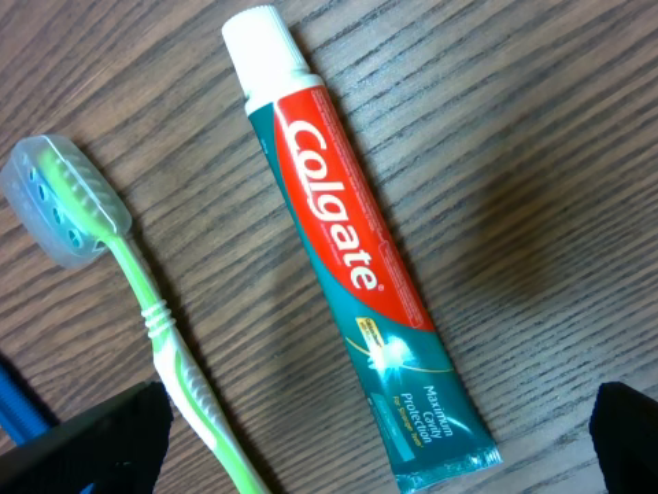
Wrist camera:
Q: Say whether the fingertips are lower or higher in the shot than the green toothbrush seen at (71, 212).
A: lower
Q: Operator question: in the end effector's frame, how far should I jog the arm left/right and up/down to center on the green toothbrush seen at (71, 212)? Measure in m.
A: left by 0.089 meters and up by 0.026 meters
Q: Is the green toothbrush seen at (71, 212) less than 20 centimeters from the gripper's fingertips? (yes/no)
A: yes
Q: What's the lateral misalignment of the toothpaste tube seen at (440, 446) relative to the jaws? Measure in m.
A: right by 0.020 meters
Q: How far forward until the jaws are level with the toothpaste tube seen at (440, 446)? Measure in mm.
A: 25 millimeters
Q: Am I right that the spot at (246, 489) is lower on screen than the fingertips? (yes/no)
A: yes
